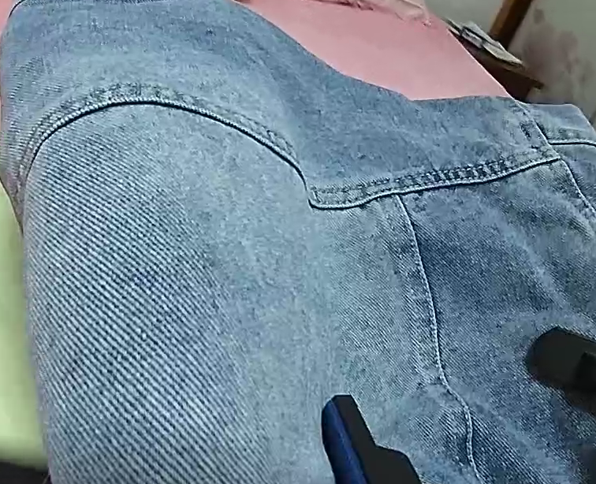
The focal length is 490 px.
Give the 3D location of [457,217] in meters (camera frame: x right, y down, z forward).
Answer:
(0.063, -0.010, 0.183)

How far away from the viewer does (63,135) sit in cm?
11.0

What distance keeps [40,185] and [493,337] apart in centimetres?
15.3

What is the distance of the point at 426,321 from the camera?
0.159 meters

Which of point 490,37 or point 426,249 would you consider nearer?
point 426,249

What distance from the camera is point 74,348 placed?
0.076 metres

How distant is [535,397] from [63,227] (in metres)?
0.159

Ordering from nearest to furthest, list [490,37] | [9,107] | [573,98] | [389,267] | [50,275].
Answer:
[50,275], [9,107], [389,267], [573,98], [490,37]

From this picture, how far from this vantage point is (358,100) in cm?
20.6

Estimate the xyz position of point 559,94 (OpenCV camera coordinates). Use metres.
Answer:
(1.048, -0.597, 1.661)

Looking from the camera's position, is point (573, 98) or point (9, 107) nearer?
point (9, 107)

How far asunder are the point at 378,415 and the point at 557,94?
194.9 cm

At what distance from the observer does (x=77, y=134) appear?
0.112 m

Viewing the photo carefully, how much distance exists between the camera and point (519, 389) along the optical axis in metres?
0.155

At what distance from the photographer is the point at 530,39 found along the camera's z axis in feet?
5.825

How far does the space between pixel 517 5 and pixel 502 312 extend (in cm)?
215.4

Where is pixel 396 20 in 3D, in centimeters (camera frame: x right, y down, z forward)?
(33.4, -71.5, 143.1)

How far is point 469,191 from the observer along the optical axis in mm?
190

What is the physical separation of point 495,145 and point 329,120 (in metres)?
0.080

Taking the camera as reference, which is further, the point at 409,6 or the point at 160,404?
the point at 409,6

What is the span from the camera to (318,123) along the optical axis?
0.606 ft

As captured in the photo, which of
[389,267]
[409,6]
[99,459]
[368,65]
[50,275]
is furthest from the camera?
[409,6]

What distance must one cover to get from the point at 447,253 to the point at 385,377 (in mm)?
57
